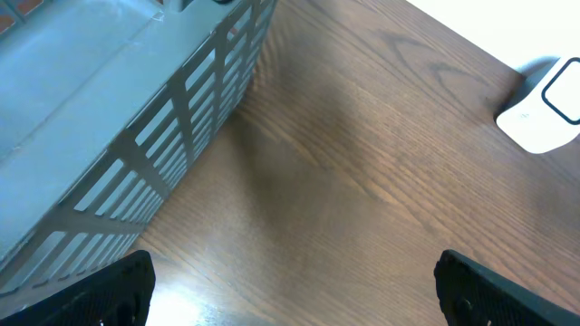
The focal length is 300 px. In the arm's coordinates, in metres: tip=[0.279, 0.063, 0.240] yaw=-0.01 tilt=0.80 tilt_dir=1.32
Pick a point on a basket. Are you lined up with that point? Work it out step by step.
Basket: at (95, 164)
Where the gripper would land if lowered vertically: (237, 261)
Error right in the picture: about -0.071 m
Error up in the picture: about 0.037 m
Picture right, in the arm's axes = (cos(yaw), sin(yaw)) = (cos(-0.01), sin(-0.01)) = (1.000, -0.010)
Picture up, in the arm's axes = (-sin(yaw), cos(yaw)) = (0.010, 1.000)
Move = error right * picture right + error up * picture up = -0.071 * (1.000, -0.010) + 0.037 * (0.010, 1.000) = (-0.071, 0.038) m
New position = tip + move = (0.279, 0.063) + (-0.071, 0.038) = (0.208, 0.101) m
Length of the move = sqrt((-0.071)^2 + 0.038^2) = 0.081 m
Lined up (within 0.02 m)? 0.081 >= 0.02, so no
